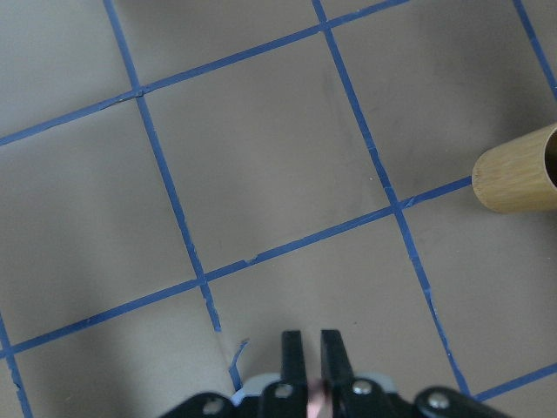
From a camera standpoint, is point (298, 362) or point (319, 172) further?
point (319, 172)

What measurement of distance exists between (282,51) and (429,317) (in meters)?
0.36

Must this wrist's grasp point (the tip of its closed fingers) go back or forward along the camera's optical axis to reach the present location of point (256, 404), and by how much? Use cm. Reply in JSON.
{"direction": "back", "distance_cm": 4.6}

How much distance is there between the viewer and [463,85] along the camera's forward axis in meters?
0.49

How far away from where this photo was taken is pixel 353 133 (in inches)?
19.18

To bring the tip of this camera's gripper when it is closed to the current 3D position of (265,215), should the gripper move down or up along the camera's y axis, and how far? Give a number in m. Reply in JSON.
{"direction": "up", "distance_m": 0.050}

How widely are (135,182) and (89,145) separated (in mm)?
72

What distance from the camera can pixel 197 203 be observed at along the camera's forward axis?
481 mm

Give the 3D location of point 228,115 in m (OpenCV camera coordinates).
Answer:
(-0.062, -0.113, 0.488)

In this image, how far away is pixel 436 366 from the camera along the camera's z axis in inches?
18.51

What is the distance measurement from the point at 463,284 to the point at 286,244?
213 millimetres

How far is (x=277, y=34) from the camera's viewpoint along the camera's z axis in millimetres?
495

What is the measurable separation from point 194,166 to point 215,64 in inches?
5.05

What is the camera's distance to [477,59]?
0.49 m

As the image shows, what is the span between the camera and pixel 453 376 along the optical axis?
0.47m

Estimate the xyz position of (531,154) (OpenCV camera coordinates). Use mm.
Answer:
(231, -50, 372)

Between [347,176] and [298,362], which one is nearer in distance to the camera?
[298,362]

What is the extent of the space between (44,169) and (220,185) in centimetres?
21.1

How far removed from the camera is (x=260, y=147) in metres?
0.49

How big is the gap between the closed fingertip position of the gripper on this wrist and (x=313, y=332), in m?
0.33

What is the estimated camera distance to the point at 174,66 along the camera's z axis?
0.49 meters

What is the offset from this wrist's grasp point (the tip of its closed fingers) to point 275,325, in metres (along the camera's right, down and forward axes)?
(-0.017, 0.078, 0.312)

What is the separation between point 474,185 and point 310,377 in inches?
11.68

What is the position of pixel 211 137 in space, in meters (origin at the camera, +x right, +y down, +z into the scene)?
(-0.082, -0.086, 0.486)
